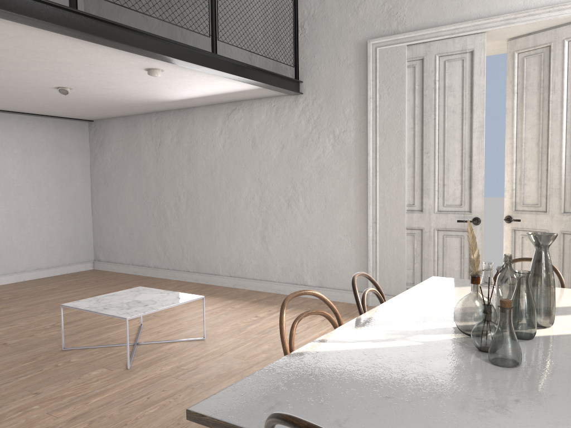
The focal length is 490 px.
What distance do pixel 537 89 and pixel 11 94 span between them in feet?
18.7

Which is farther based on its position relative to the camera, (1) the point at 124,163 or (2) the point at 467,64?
(1) the point at 124,163

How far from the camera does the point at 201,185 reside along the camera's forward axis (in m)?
6.89

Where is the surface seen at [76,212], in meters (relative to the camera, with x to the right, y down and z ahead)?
(-3.40, -0.10, 8.05)

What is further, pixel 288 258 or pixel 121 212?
pixel 121 212

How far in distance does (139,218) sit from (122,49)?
4131 millimetres

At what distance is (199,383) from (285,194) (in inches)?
122

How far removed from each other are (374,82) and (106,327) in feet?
12.4

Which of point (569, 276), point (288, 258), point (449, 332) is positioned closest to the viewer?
point (449, 332)

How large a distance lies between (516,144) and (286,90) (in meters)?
2.51

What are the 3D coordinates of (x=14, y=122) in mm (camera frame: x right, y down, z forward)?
(-3930, -1391, 7164)

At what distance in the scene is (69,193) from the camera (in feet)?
26.0

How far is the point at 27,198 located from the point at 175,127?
8.19 ft

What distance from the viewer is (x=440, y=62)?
5.03 m

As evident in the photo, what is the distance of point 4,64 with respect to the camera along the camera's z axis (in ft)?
14.3

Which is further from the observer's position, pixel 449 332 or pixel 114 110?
pixel 114 110

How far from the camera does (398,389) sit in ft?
4.69

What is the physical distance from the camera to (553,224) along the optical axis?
4.72 metres

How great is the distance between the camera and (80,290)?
660cm

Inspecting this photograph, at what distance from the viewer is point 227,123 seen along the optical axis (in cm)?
656

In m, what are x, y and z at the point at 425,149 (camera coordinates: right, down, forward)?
(1.46, -0.72, 5.15)

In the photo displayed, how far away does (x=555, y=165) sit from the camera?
4.68 meters

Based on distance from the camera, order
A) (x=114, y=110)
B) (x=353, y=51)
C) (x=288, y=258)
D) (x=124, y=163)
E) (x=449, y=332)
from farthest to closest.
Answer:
(x=124, y=163)
(x=114, y=110)
(x=288, y=258)
(x=353, y=51)
(x=449, y=332)
